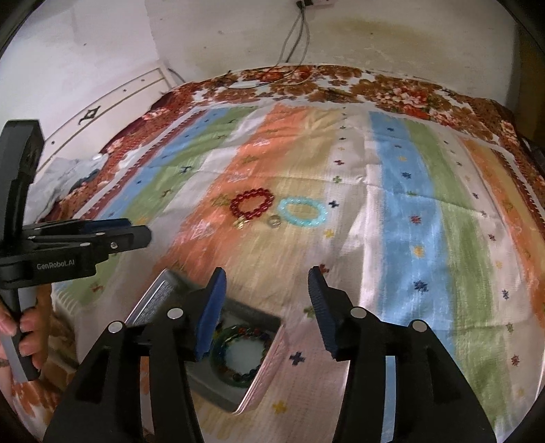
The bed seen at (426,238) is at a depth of 260 millimetres.
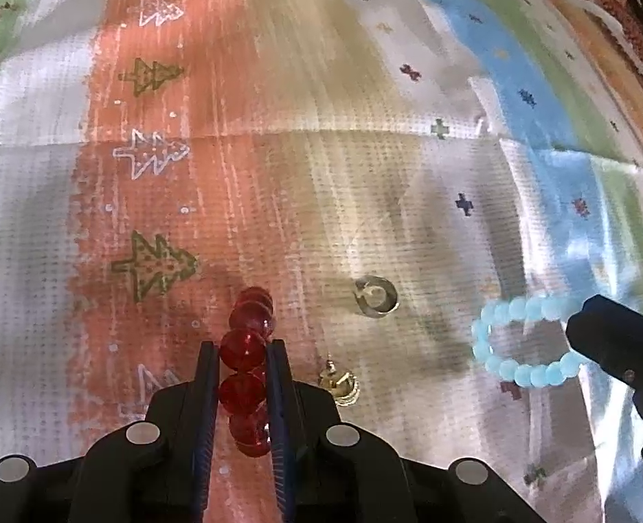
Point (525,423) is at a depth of 217 millimetres.
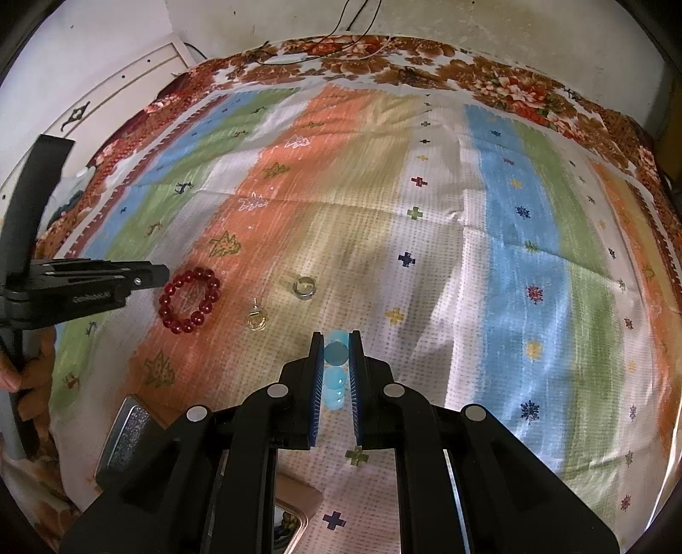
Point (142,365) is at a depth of 195 millimetres.
